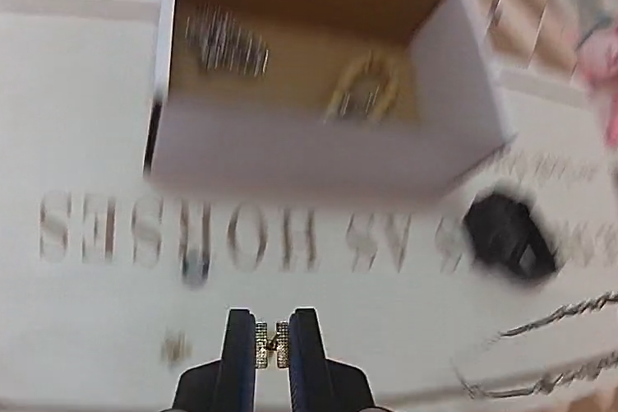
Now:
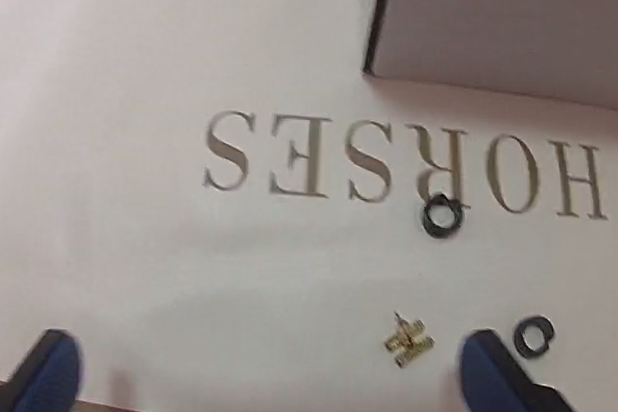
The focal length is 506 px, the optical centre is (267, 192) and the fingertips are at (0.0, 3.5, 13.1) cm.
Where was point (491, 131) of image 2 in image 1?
[234, 202]
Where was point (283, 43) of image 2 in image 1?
[91, 141]
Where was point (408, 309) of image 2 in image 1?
[174, 331]
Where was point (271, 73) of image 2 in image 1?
[84, 164]
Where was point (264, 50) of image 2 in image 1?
[78, 146]
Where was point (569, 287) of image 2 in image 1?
[286, 318]
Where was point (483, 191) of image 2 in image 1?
[224, 252]
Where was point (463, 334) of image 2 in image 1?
[214, 350]
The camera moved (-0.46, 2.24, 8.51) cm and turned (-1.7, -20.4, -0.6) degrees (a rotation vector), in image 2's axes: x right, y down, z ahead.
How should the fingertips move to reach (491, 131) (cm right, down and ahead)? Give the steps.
Match in image 1: (234, 202)
Lens distortion: too large to triangulate
Depth ≈ 16.5 cm
Right of the camera ≈ 7.9 cm
Down from the camera ≈ -2.1 cm
Offset = (right, down, depth) − fingertips = (7.9, -2.1, 16.5) − (0.0, 3.5, 13.1) = (7.9, -5.6, 3.4) cm
Would the fingertips close on that exact spot? no
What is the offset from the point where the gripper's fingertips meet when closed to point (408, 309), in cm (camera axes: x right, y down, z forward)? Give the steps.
Match in image 1: (174, 331)
Lens distortion: too large to triangulate
Depth ≈ 14.5 cm
Right of the camera ≈ 4.2 cm
Down from the camera ≈ 3.5 cm
Offset = (right, down, depth) − fingertips = (4.2, 3.5, 14.5) − (0.0, 3.5, 13.1) = (4.2, 0.0, 1.4) cm
Would the fingertips close on that exact spot? maybe
